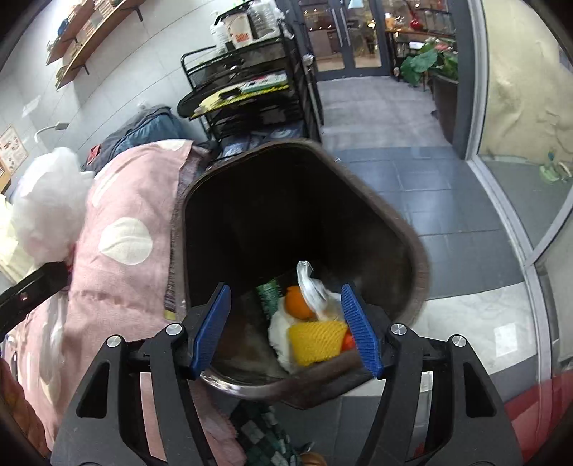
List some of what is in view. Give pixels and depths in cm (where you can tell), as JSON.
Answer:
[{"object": "white wad", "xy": [283, 337], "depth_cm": 34.2}, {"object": "yellow foam net", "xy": [315, 342]}, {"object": "bin", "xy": [362, 190], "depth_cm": 20.5}, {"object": "clear wrapper", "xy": [312, 285]}]

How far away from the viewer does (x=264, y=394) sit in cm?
11.0

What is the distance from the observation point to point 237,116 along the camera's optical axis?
69.6 centimetres

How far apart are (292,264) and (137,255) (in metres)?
0.345

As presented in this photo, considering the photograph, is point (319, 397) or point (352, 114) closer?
point (319, 397)

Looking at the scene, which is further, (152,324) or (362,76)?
(362,76)

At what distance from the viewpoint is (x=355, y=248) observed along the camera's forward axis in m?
0.286

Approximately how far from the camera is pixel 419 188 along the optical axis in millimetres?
1027

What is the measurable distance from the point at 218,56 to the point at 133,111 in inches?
42.73

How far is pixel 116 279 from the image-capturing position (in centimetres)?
15.0

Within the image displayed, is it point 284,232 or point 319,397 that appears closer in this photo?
point 319,397

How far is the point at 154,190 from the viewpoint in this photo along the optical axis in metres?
0.271

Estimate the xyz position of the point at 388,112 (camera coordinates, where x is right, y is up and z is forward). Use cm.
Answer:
(108.1, 127.9, 191.7)

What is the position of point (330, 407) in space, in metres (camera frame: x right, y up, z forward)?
(0.141, -0.571, 0.544)

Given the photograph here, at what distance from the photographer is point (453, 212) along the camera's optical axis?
86.1cm

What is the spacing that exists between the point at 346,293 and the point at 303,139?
0.805 ft

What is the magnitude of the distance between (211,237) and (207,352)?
0.263 m

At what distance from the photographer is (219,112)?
2.235 ft
